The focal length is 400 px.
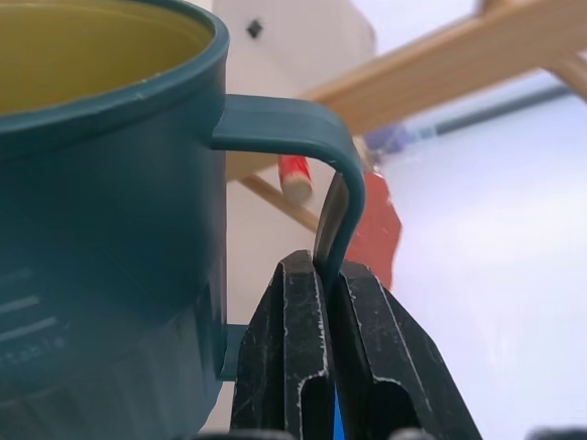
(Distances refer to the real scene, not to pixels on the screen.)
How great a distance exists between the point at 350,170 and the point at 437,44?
8.6 centimetres

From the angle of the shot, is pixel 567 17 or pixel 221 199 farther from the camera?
pixel 567 17

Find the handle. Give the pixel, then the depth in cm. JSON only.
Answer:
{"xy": [297, 125], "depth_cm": 7.4}

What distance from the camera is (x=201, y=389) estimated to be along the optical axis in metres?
0.101

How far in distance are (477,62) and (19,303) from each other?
0.464ft

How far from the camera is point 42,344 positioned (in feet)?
0.222

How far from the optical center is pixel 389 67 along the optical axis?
0.449ft

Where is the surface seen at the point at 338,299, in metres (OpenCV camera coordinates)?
(0.009, 0.015, 0.076)

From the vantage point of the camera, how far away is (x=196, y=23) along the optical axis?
90mm

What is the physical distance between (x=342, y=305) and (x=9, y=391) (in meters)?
0.063

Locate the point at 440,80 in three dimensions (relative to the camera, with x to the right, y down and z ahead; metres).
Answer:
(0.050, -0.048, 0.137)

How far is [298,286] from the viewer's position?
0.244ft

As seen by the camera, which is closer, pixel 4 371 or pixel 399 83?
pixel 4 371

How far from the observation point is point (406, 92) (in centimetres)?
14.2

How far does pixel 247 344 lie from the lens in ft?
0.216

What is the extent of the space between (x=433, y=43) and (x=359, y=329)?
0.105 meters

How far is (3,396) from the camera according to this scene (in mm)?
72

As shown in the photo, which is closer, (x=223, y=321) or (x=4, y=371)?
(x=4, y=371)
